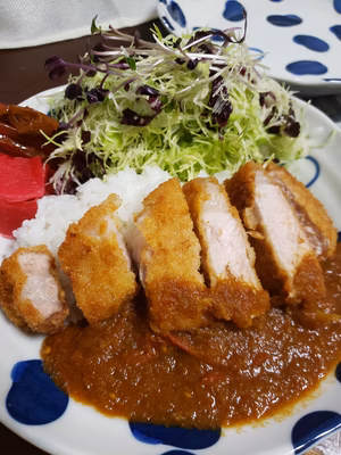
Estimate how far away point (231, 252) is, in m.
0.170
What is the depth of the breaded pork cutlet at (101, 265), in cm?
18.0
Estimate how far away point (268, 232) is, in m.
0.182
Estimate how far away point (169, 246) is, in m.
0.169
